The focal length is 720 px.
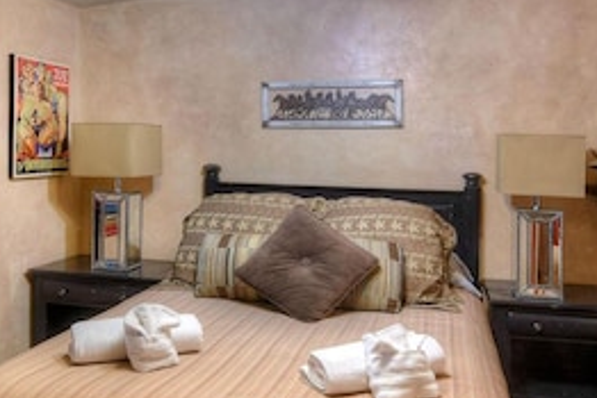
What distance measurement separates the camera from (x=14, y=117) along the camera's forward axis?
3.99m

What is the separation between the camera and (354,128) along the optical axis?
4279 mm

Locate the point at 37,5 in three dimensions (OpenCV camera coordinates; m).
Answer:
(-1.48, -1.07, 4.25)

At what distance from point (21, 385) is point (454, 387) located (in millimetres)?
1305

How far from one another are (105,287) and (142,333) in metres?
1.74

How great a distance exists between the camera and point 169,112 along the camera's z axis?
15.0 feet

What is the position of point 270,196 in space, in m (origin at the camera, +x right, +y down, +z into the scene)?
(-0.16, 0.00, 4.01)

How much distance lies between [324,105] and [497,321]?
160cm

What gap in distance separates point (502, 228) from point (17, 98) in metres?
2.77

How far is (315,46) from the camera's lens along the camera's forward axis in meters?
4.32

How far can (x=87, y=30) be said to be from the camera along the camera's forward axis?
4.67m

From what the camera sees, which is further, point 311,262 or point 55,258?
point 55,258

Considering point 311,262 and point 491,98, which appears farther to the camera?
point 491,98

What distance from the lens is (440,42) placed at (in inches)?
164

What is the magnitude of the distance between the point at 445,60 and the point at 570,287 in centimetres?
143

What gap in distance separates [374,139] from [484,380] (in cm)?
219

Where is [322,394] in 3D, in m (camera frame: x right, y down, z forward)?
(0.07, 0.58, 2.06)

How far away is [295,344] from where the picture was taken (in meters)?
2.65

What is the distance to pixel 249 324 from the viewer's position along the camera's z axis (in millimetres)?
2942

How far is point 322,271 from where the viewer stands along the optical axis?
3.19 meters

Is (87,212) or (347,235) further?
(87,212)
